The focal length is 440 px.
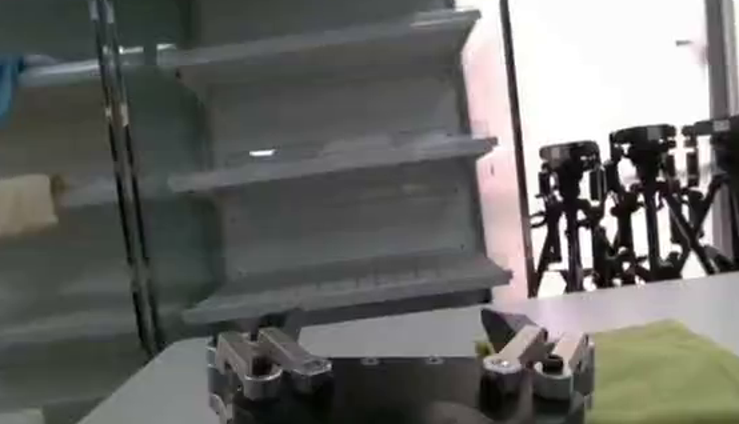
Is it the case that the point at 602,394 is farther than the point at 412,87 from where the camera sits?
No

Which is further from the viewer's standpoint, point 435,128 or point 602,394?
point 435,128

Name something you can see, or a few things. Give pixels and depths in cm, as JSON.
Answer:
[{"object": "shirt", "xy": [686, 374], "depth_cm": 42.6}]

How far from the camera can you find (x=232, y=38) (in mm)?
1527

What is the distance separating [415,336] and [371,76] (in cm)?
109.1

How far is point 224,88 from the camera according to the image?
1482 mm

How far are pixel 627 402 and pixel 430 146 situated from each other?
2.742 ft

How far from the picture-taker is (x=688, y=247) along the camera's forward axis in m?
1.46

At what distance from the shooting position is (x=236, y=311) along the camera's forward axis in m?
1.18

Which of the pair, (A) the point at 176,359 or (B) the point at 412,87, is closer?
(A) the point at 176,359

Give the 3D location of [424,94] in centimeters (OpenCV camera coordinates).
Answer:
(19.3, -41.2, 153.7)

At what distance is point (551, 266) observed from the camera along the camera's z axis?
4.748ft

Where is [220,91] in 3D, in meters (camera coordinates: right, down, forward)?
(-0.513, -0.417, 1.512)

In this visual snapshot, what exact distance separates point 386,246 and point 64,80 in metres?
1.08

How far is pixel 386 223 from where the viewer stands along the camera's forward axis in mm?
1526

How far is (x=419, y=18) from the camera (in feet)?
3.78

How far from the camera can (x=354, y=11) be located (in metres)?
1.53

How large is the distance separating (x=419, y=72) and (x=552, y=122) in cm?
58.2
